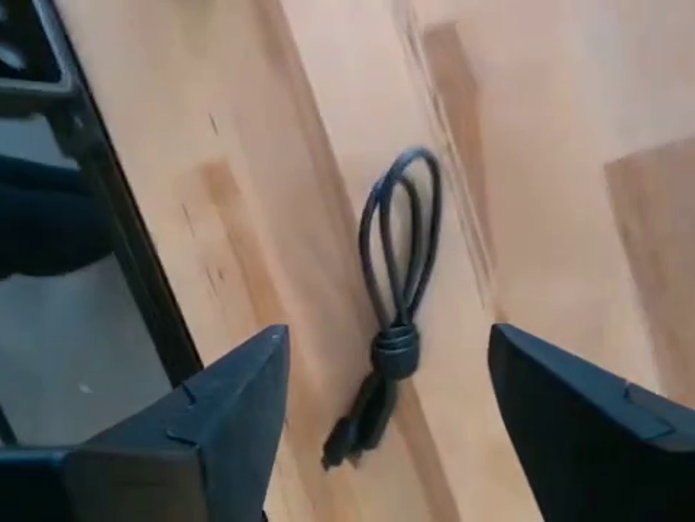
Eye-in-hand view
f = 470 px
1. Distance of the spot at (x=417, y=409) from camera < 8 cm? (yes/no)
No
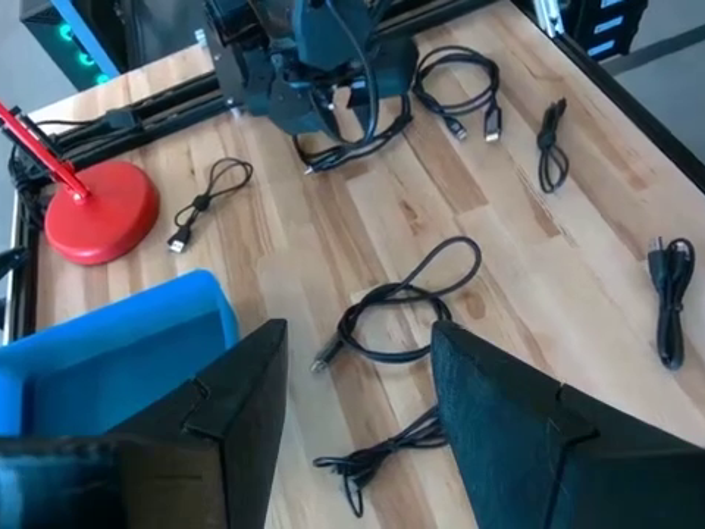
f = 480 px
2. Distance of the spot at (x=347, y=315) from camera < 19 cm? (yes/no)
No
